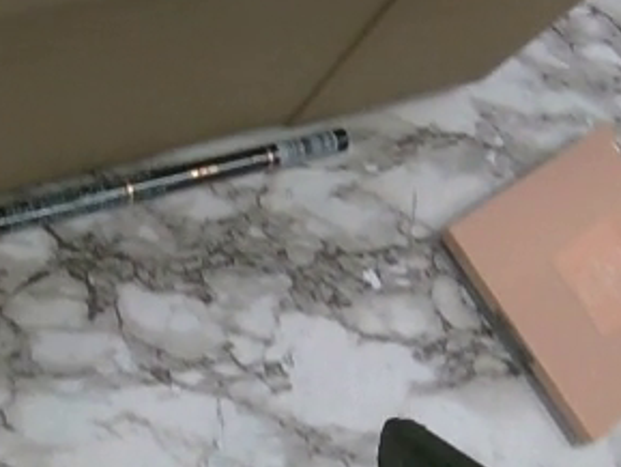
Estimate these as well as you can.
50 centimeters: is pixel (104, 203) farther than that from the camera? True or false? False.
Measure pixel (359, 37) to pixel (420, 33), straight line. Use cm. Measured in 3D, the distance from pixel (359, 37) to pixel (420, 33) is 2.8 centimeters.
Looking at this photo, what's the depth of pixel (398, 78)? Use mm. Pixel (398, 78) is at a depth of 325 millimeters.
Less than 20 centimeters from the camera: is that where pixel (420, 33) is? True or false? False.
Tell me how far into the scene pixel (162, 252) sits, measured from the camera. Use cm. From the lens, pixel (162, 252) is about 30.0 centimeters away.
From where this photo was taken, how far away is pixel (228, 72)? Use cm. Relative to the camera, pixel (228, 72) sits at a depth of 24.7 centimeters.
